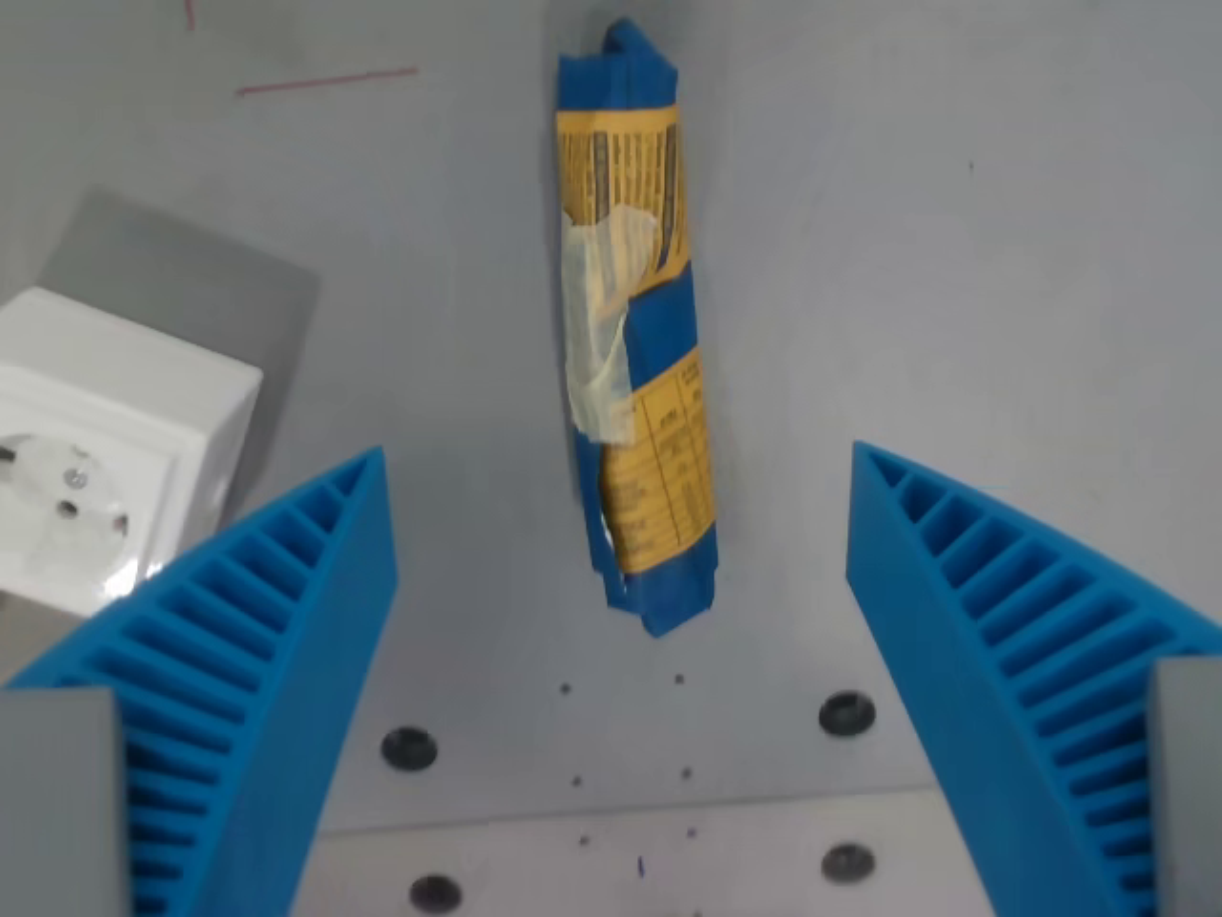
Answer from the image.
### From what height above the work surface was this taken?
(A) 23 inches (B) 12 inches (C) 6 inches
(B) 12 inches

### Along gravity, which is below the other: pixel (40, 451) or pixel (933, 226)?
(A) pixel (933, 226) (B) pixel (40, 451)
(A) pixel (933, 226)

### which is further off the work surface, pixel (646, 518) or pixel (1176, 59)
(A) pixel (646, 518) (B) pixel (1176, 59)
(A) pixel (646, 518)

